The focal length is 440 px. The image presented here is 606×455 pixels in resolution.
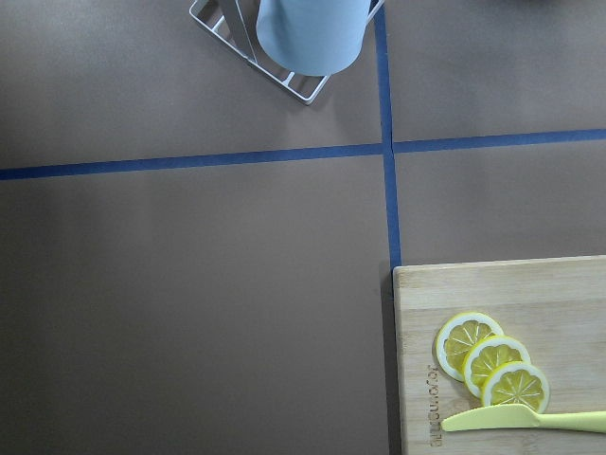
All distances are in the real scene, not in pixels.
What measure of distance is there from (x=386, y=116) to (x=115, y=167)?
248mm

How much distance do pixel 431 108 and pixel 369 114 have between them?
5.5cm

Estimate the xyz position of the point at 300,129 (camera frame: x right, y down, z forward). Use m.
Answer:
(-0.003, -0.090, 0.394)

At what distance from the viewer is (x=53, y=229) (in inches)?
15.59

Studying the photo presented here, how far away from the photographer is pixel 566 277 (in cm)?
37.5

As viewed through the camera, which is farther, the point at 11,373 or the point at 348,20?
the point at 11,373

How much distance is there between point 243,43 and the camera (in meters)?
0.354

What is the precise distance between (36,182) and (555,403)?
0.494m

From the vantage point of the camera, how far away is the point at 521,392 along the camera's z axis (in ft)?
1.204

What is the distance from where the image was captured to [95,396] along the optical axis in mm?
394

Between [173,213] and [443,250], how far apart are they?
243mm

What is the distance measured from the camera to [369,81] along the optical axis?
39.3 centimetres

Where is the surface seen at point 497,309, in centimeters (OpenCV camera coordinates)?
(16.5, 6.8, 37.5)

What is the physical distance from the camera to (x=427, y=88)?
0.393m

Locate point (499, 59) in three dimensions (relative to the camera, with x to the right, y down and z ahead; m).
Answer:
(0.175, -0.152, 0.392)

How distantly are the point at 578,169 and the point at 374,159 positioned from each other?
18.1 cm

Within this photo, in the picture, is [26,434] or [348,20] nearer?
[348,20]

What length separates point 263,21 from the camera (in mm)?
290

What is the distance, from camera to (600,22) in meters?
0.391

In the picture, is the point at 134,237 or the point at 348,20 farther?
the point at 134,237

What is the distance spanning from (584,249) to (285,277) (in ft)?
0.873
